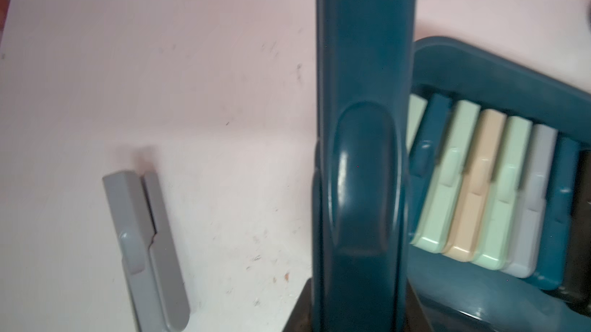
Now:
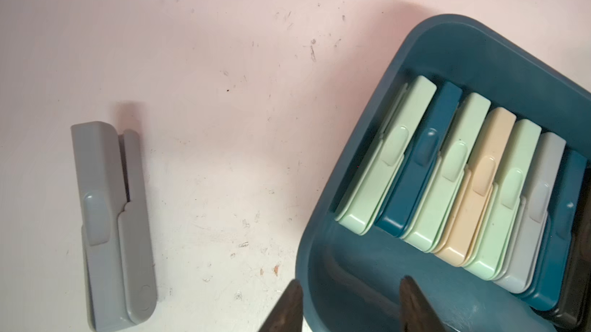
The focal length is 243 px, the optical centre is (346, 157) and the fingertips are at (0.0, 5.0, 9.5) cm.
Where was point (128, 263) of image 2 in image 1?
[163, 285]
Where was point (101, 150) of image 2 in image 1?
[128, 194]
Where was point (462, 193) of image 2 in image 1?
[461, 196]
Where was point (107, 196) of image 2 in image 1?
[138, 231]
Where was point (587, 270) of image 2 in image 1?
[587, 249]
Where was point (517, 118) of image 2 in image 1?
[506, 116]
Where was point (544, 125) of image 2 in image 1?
[533, 117]
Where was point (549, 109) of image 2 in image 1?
[537, 104]
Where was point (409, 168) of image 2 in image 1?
[409, 181]
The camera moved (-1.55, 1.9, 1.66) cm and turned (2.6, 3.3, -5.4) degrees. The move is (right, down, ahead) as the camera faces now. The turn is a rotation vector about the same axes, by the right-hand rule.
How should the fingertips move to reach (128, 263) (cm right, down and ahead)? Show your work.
In image 1: (163, 285)
Lens distortion: small, but non-square pixels can throw off triangulation
Estimated depth ≈ 17.1 cm
Right of the camera ≈ -15.4 cm
Down from the camera ≈ 7.1 cm
Offset = (right, down, depth) − fingertips = (-15.4, 7.1, 17.1) − (0.0, 5.0, 9.5) = (-15.4, 2.1, 7.6) cm
Is that point where the fingertips would close? no
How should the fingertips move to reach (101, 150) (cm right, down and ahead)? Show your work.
In image 1: (128, 194)
Lens distortion: small, but non-square pixels can throw off triangulation
Estimated depth ≈ 17.5 cm
Right of the camera ≈ -17.8 cm
Down from the camera ≈ -0.4 cm
Offset = (right, down, depth) − fingertips = (-17.8, -0.4, 17.5) − (0.0, 5.0, 9.5) = (-17.8, -5.4, 8.0) cm
Is that point where the fingertips would close? no
